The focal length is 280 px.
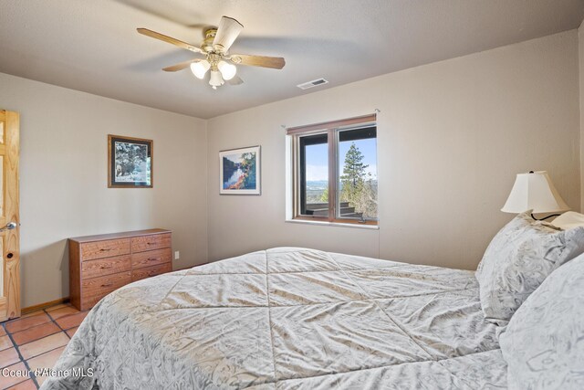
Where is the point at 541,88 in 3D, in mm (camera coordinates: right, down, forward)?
(1951, -835, 2199)

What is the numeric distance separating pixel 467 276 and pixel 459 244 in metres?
0.95

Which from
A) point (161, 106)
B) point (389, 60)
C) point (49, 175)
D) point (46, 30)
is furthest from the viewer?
point (161, 106)

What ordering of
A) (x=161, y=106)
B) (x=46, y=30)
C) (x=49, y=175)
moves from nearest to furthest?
(x=46, y=30) < (x=49, y=175) < (x=161, y=106)

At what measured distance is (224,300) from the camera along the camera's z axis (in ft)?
4.54

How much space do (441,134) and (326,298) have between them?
2.03 metres

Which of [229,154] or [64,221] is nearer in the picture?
[64,221]

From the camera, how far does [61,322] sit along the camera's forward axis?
2744 mm

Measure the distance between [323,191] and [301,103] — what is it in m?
1.16

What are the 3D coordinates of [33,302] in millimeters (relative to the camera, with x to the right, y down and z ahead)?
(-2788, 1160, 3031)

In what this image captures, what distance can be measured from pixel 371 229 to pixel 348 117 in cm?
130

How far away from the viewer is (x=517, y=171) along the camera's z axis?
2.29 metres

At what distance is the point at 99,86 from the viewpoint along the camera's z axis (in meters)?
3.19

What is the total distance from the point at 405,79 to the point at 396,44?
579mm

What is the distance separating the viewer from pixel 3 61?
258 centimetres

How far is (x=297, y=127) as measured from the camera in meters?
3.65

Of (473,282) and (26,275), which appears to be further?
(26,275)

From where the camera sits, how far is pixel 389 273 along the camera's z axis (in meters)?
1.81

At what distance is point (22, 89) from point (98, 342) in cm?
306

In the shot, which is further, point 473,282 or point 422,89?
point 422,89

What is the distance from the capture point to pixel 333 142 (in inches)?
136

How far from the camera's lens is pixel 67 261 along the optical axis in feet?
10.8

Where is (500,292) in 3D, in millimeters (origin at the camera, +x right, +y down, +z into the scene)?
(814, 381, 1098)
